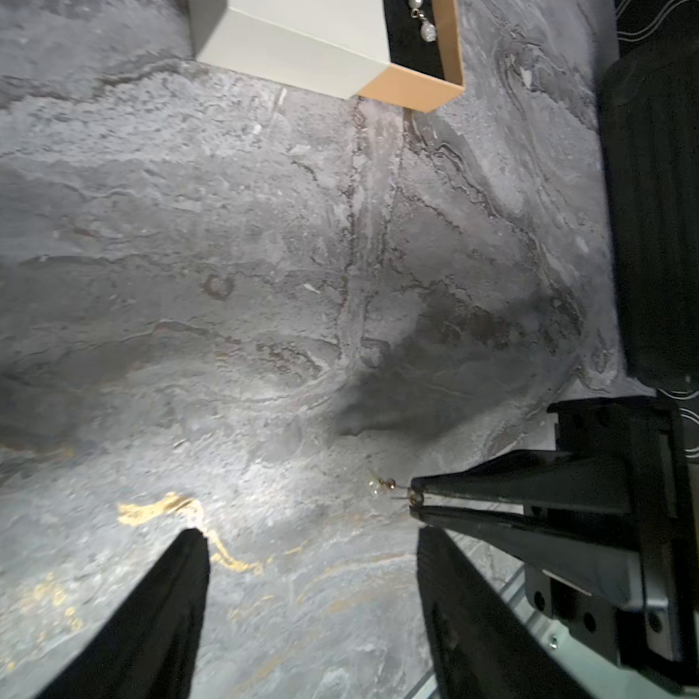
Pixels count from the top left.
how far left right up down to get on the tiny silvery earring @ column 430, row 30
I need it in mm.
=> 72 mm to the right, then 135 mm up.
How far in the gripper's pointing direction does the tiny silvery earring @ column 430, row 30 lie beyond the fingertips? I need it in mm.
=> Around 234 mm.
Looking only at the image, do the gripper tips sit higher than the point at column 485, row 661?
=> Yes.
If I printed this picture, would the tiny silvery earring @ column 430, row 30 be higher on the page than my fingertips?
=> Yes.
